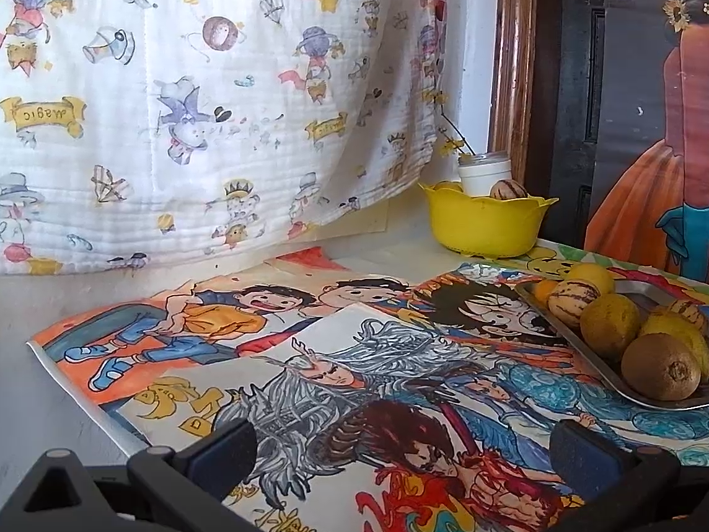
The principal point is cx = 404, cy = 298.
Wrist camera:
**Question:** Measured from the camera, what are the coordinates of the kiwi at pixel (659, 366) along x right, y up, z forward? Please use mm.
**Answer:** [171, -38, 273]

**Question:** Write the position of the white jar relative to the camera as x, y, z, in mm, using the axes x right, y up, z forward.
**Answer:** [114, 208, 659]

